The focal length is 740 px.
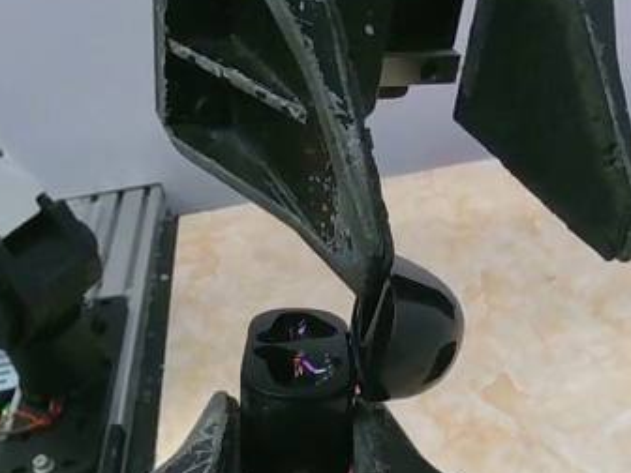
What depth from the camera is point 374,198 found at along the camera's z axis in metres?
0.13

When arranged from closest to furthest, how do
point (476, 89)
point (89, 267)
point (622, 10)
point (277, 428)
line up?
point (277, 428)
point (476, 89)
point (89, 267)
point (622, 10)

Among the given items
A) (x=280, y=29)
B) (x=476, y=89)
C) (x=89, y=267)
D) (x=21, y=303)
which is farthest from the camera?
(x=89, y=267)

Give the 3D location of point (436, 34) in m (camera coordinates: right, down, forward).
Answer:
(0.034, -0.057, 0.214)

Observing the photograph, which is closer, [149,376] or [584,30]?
[584,30]

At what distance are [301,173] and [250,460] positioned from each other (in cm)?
5.8

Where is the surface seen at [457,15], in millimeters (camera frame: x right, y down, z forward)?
(40, -62, 212)

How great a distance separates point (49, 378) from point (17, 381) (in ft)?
0.11

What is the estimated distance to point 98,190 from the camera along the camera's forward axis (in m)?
0.83

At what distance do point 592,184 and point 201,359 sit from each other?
1.485ft

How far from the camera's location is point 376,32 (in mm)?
193

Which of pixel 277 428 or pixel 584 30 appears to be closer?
pixel 277 428

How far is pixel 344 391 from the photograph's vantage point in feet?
0.41

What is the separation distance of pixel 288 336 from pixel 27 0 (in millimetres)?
683

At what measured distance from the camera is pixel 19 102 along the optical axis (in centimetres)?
77.4

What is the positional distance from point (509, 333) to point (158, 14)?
43.1 cm

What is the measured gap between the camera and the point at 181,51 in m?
0.17

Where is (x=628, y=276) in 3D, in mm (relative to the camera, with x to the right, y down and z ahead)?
(248, 32, 576)

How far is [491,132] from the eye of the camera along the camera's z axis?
0.20m

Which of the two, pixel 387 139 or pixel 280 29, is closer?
pixel 280 29

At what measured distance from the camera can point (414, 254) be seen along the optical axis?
0.65 metres

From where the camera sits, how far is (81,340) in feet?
1.78

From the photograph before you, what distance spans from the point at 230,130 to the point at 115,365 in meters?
0.43
